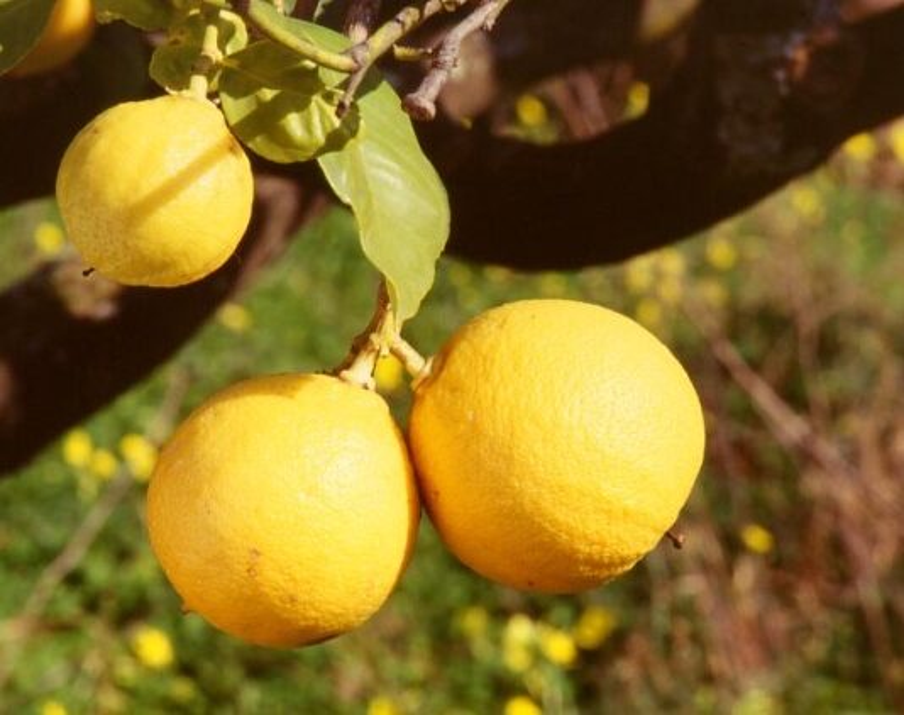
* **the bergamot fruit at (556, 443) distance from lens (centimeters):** 61.5
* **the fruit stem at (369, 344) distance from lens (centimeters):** 63.7
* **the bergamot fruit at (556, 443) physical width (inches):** 2.9
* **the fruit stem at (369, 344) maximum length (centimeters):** 2.8
